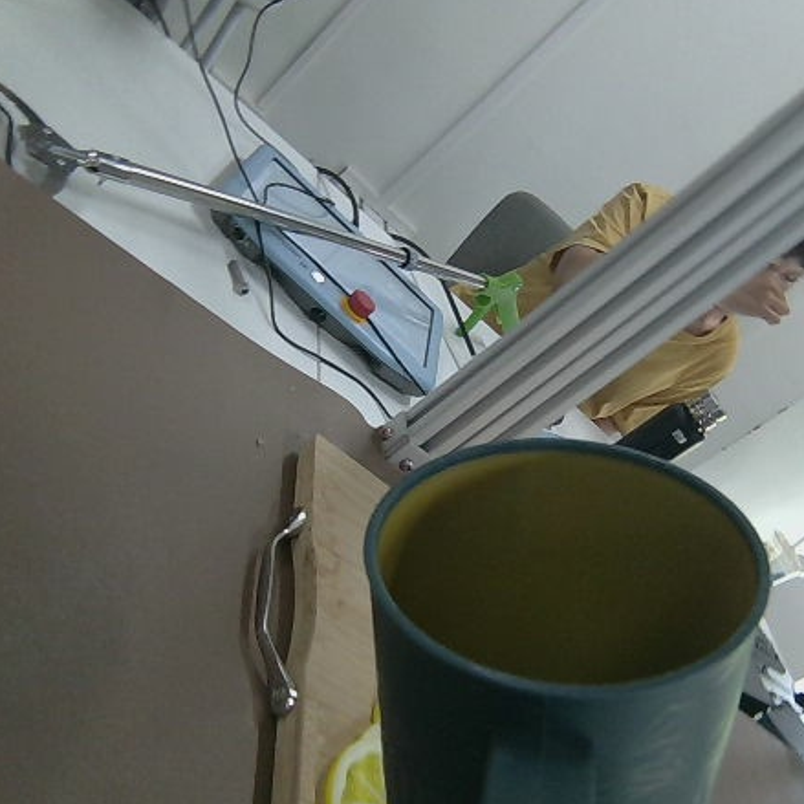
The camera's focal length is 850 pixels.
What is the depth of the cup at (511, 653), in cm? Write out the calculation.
Actual size ≈ 6.8 cm
Edge pixels: (376, 653), (749, 653)
Size in the image = 749 − 376 = 373 px
Distance from the camera = focal length × actual size ÷ size in the image = 850 × 6.8 ÷ 373 = 15.5 cm
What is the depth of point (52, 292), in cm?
37.8
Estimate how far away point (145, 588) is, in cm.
35.9
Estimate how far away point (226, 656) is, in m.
0.385
